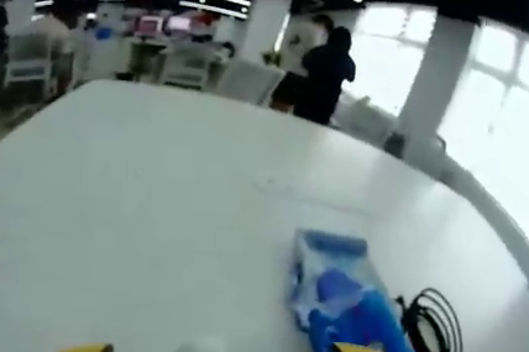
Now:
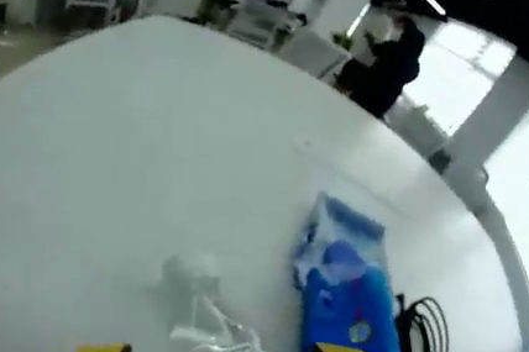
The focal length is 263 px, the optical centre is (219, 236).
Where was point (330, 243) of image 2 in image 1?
[320, 275]
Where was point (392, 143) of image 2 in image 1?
[346, 147]
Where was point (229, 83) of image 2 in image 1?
[178, 138]
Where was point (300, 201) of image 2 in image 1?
[278, 241]
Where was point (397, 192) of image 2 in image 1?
[365, 195]
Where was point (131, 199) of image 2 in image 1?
[118, 291]
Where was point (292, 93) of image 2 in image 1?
[240, 129]
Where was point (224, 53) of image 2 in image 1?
[165, 106]
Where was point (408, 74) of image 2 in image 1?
[343, 73]
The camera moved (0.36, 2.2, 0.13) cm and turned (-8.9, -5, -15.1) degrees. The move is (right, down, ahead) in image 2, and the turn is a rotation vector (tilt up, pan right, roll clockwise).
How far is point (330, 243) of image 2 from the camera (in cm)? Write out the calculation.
In image 1: (320, 275)
Lens distortion: too large to triangulate
Depth ≈ 24.5 cm
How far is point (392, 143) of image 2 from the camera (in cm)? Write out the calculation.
In image 1: (346, 147)
Lens distortion: too large to triangulate
Depth ≈ 67.6 cm
